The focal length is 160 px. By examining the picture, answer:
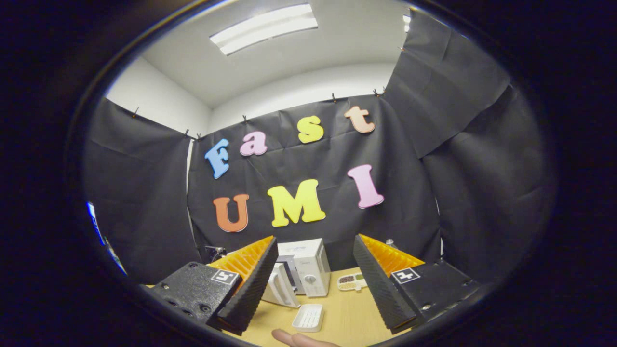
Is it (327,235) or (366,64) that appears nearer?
(327,235)

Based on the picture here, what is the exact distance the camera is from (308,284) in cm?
45.4

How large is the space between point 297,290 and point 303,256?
0.682 ft

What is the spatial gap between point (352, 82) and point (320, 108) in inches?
40.17

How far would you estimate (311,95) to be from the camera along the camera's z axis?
1.675 m

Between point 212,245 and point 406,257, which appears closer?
point 406,257

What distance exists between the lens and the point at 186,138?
1031 millimetres

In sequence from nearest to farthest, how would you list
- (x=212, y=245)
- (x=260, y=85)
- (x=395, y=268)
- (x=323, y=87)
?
(x=395, y=268) < (x=212, y=245) < (x=323, y=87) < (x=260, y=85)

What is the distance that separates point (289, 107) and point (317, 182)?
826mm

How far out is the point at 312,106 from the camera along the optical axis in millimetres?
1199

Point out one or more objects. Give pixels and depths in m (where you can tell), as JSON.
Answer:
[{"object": "small divided dish", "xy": [352, 281], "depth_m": 0.533}, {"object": "white microwave", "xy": [311, 264], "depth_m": 0.474}, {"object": "wooden table", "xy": [344, 313]}, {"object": "white rectangular tray", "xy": [309, 317]}, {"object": "door", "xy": [280, 286]}]

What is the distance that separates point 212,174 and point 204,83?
191.9cm

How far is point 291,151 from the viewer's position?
1117 millimetres

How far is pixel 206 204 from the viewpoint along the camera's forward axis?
3.120 ft

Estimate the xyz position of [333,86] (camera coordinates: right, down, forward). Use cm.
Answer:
(31.0, -132.8, 166.6)

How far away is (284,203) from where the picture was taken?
1009 mm

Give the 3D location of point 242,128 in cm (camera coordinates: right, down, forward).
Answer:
(-59.1, -47.5, 119.9)

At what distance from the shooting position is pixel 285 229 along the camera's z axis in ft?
3.132
